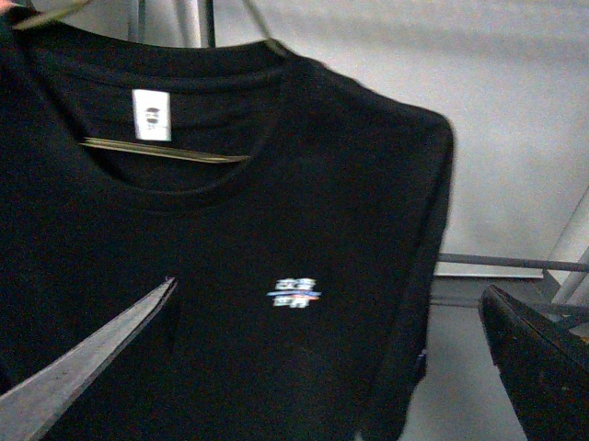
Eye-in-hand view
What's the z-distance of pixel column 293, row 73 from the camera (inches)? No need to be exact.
about 9 in

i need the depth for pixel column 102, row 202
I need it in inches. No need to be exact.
about 10 in

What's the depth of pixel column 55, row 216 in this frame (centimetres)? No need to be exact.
about 25 cm

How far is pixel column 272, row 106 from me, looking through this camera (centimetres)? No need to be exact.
about 24 cm

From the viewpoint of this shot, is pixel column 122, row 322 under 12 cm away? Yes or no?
yes

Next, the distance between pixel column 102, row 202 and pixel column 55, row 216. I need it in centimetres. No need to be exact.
about 4 cm

